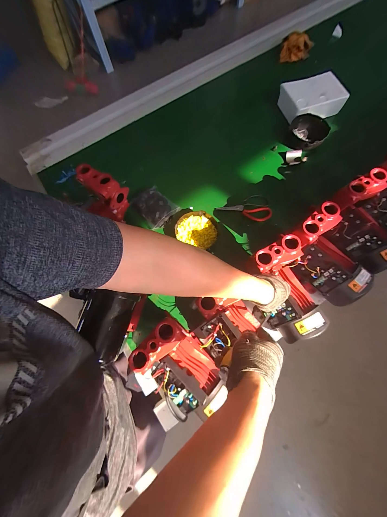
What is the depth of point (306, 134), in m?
0.720
